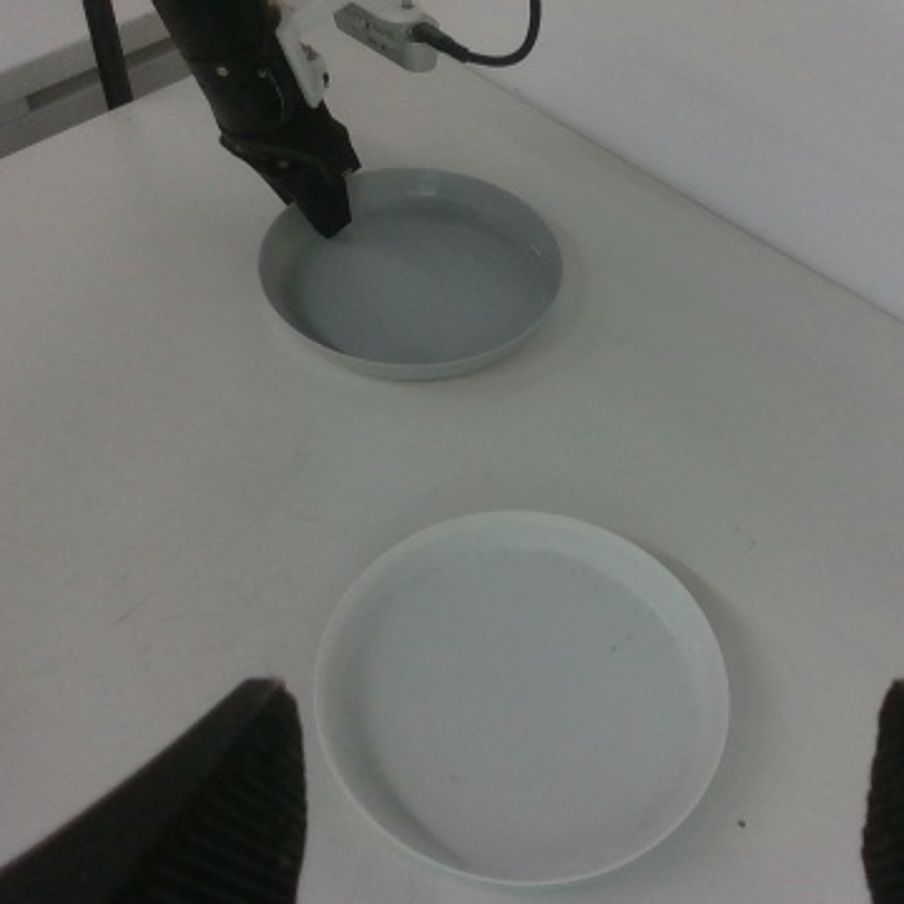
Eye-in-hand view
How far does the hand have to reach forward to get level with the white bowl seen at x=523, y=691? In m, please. 0.358
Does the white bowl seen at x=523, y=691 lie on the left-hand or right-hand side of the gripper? left
